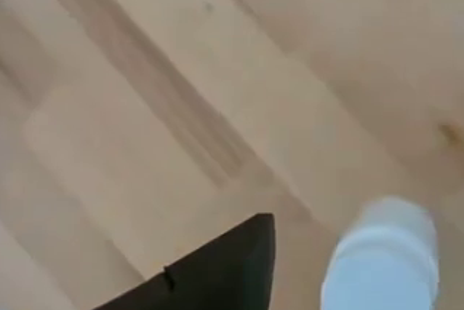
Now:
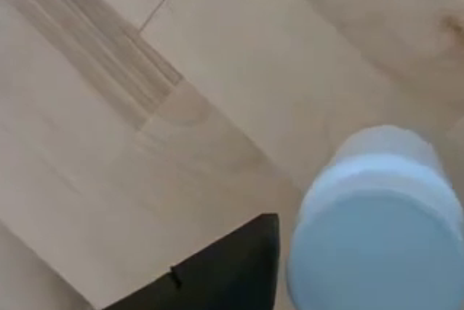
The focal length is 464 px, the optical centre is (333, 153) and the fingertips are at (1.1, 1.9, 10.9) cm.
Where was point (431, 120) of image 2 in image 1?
[429, 194]
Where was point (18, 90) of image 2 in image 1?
[137, 154]
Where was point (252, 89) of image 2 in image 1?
[304, 165]
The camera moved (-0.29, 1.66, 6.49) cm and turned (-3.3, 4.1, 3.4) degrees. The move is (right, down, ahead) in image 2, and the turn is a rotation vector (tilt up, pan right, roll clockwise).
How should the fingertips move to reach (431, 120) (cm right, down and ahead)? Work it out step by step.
Match in image 1: (429, 194)
Lens distortion: small
Corrected for the turn = (429, 194) rotated by (3.3, -4.1, -3.4) degrees = (396, 162)
Parallax in y = 162 - 120 = 42 px
Pixels from centre = 162 - 153 = 9 px
Depth = (focal length × move down - pixels from centre × move ahead) / parallax = (464 × 1.66 - 9 × 6.49) / 42 = (770.24 - 58.41) / 42 = 711.83 / 42 = 16.9 cm
Right of the camera = (x - centre x) × depth / focal length = (431 - 333) × 16.9 / 464 = 3.6 cm
Down from the camera = (y - centre y) × depth / focal length = (120 - 153) × 16.9 / 464 = -1.2 cm
From the fingertips = (right, down, depth) - fingertips = (3.6, -1.2, 16.9) - (1.1, 1.9, 10.9) = (2.5, -3.1, 6.0) cm
Would closing now pinch that exact spot? no
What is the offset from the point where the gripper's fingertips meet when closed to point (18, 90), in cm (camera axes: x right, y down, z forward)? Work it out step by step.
Match in image 1: (137, 154)
Lens distortion: small
Corrected for the turn = (137, 154) rotated by (3.3, -4.1, -3.4) degrees = (96, 140)
Parallax in x = 96 - 18 = 78 px
Pixels from centre = 96 - 333 = -237 px
Depth = (focal length × move right - pixels from centre × move ahead) / parallax = (464 × (-0.29) - (-237) × 6.49) / 78 = (-134.56 - (-1538.13)) / 78 = 1403.57 / 78 = 18.0 cm
Right of the camera ≈ -12.4 cm
Down from the camera ≈ -2.5 cm
From the fingertips = (right, down, depth) - fingertips = (-12.4, -2.5, 18.0) - (1.1, 1.9, 10.9) = (-13.5, -4.4, 7.1) cm
Would closing now pinch that exact spot? no
